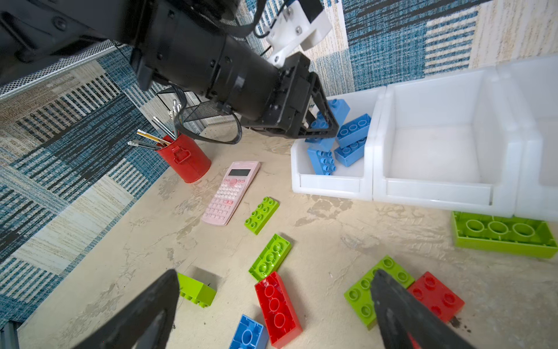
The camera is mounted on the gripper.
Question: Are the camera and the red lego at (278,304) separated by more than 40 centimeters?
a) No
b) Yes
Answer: a) No

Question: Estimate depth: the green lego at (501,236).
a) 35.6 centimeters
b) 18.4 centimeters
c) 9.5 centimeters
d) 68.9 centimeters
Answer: b) 18.4 centimeters

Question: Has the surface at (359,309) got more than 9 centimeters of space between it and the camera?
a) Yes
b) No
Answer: a) Yes

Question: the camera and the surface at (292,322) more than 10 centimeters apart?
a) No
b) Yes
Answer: b) Yes

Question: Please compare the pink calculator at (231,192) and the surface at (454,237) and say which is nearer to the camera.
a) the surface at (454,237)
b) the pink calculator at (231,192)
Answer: a) the surface at (454,237)

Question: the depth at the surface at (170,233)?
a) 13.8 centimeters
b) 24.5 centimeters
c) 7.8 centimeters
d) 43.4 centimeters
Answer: d) 43.4 centimeters

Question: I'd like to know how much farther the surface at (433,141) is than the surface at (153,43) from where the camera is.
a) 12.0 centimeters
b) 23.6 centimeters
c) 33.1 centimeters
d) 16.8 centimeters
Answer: d) 16.8 centimeters

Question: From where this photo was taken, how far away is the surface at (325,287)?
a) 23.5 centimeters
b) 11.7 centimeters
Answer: a) 23.5 centimeters

